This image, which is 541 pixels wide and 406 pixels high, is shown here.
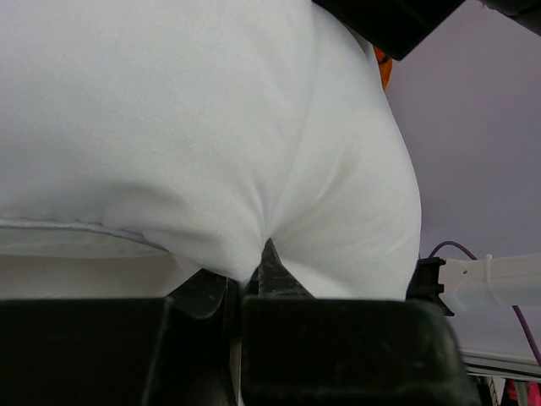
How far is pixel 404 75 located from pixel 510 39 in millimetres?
194

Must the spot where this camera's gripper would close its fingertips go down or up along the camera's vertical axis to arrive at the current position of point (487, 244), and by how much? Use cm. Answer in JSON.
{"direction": "down", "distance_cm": 7.5}

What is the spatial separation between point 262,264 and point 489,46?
76.6 centimetres

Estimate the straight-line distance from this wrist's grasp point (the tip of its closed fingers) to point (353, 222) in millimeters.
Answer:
54

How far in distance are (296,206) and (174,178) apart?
6.4 centimetres

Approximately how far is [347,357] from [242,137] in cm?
9.4

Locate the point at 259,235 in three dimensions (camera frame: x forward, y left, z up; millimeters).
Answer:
(120, 3, -12)

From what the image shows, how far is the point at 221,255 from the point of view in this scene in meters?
0.106

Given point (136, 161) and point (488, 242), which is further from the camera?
point (488, 242)

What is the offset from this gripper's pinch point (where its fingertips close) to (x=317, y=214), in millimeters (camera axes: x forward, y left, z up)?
(15, -30, 11)

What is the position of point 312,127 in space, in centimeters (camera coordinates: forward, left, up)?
(14.7, -2.0, 3.3)

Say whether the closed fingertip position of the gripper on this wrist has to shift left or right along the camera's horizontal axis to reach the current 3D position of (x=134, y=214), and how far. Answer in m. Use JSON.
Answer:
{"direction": "left", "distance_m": 0.038}

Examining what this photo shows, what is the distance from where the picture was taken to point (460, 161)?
70.9 cm

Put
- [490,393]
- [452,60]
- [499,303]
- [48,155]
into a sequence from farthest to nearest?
[490,393]
[452,60]
[499,303]
[48,155]

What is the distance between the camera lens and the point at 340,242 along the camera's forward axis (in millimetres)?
170

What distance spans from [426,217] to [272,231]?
2.383 feet

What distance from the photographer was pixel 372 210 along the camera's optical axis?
0.171 metres

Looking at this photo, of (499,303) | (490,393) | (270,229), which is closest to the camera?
(270,229)

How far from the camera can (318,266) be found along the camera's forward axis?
0.171 m

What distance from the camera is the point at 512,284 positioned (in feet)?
1.369

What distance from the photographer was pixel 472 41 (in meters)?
0.665

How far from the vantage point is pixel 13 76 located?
3.58 inches

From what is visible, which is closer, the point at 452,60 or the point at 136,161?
the point at 136,161

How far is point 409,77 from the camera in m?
0.746

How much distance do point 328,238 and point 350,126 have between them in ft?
0.187

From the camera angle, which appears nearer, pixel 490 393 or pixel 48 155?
pixel 48 155

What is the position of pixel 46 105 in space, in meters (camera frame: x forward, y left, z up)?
(0.095, 0.064, 0.028)
